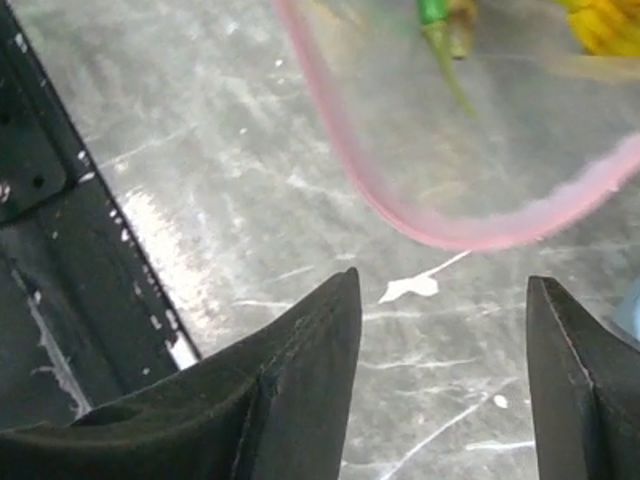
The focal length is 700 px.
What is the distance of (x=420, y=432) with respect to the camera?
0.399 metres

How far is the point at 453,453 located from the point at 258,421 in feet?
1.111

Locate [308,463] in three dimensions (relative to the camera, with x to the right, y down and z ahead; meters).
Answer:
(-0.001, 0.033, 0.108)

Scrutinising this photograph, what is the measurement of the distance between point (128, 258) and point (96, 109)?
8.7 centimetres

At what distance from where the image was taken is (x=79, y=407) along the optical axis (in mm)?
421

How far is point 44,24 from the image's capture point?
0.433 meters

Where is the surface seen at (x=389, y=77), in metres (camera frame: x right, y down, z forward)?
(0.041, -0.095, 0.405)

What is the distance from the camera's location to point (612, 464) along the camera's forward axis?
0.062m

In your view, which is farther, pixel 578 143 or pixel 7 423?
pixel 7 423

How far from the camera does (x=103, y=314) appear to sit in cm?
42.3

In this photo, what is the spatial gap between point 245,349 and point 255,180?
0.312 meters

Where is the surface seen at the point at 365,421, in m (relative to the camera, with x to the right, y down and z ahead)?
(0.027, 0.103, 0.403)

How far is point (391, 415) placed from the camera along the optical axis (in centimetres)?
40.1

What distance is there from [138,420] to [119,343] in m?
0.355

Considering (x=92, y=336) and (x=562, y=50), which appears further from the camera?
(x=92, y=336)

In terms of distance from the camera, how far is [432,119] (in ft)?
1.315

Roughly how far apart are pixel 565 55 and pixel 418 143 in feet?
0.338

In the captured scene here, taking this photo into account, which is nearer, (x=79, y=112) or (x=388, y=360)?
(x=388, y=360)

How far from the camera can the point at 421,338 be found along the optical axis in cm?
39.9

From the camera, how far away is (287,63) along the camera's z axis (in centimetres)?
41.3

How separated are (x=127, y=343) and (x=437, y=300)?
17.4 cm
